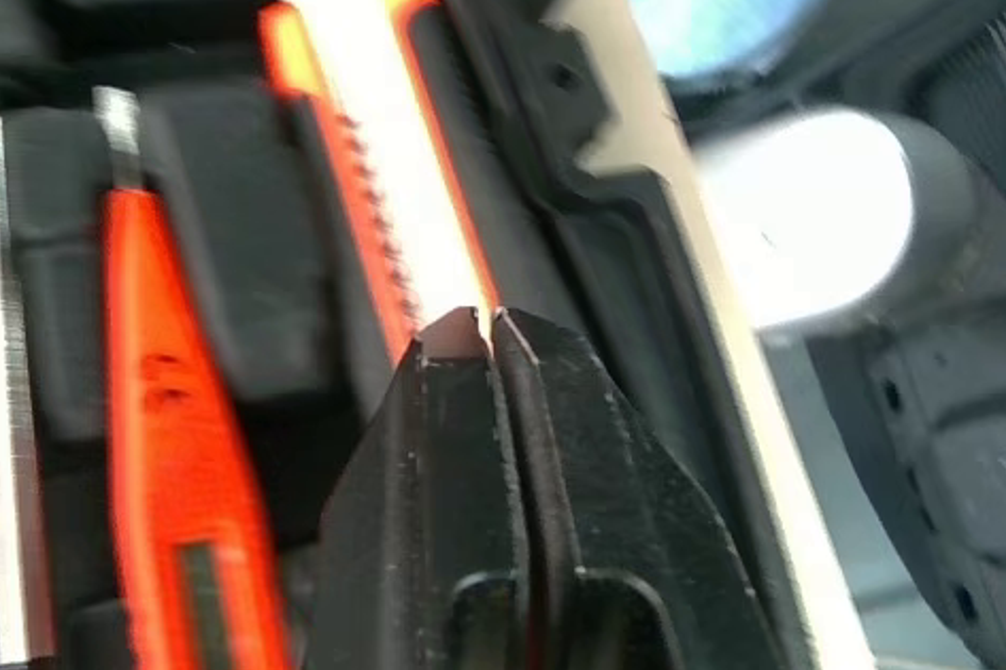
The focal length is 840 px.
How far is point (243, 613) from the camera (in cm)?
10.4
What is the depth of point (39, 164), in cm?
12.1
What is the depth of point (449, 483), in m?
0.07
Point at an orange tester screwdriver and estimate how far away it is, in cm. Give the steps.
Position in the image: (162, 462)
Opposite edges: (109, 445), (236, 422)
Apparent span = √((236 − 109)² + (445 − 422)²) = 129 px
Physical span ≈ 1.7 cm
Distance = focal length × physical span / apparent span = 840 × 1.7 / 129 = 11.1 cm
